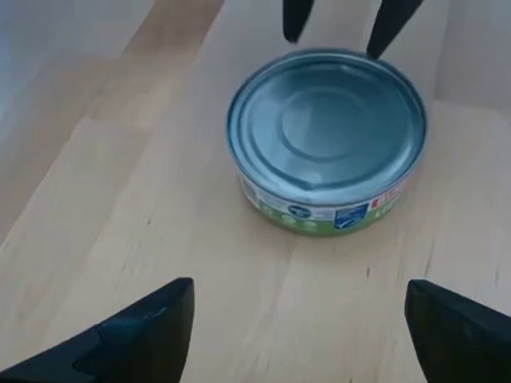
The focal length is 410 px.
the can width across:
8.2 centimetres
